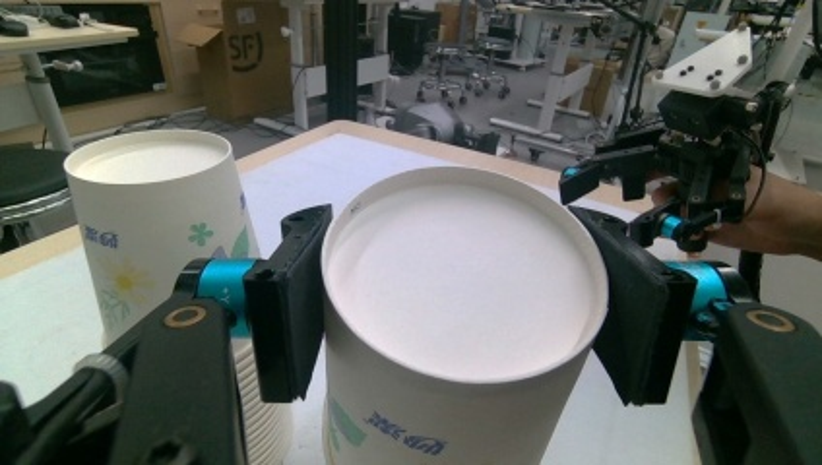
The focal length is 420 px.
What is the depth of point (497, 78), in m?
3.889
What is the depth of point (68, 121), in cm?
215.2
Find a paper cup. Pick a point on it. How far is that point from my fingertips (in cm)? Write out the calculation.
Where the fingertips would meet: at (447, 259), depth ≈ 11.4 cm
Paper cup: at (464, 270), depth ≈ 9.1 cm
Ahead = object depth - fingertip depth = 9.1 - 11.4 = -2.3 cm
Right of the fingertips ≈ 0.2 cm
Down from the fingertips ≈ 0.1 cm
Straight-line distance = sqrt(ahead^2 + right^2 + down^2) = sqrt((-2.3)^2 + 0.2^2 + 0.1^2) = 2.3 cm
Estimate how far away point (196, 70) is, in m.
2.608
